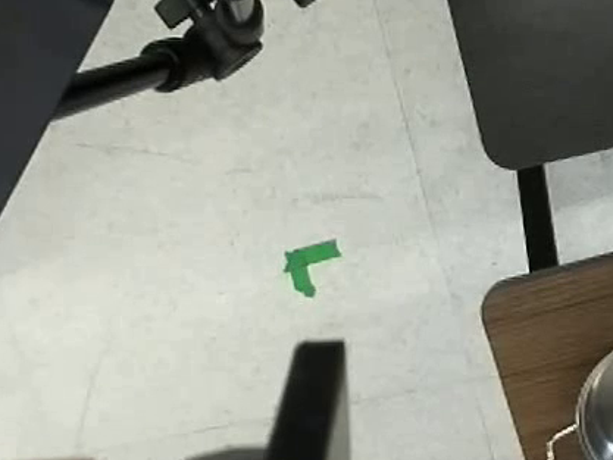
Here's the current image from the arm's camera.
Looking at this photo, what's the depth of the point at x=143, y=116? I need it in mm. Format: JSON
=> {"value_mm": 1476}
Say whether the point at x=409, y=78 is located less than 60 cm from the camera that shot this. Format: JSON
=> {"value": false}
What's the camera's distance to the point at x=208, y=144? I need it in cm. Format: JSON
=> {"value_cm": 145.5}
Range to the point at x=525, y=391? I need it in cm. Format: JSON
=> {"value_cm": 63.4}
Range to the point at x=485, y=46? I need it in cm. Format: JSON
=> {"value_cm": 60.6}
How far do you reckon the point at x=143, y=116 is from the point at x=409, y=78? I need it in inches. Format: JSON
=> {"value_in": 14.3}
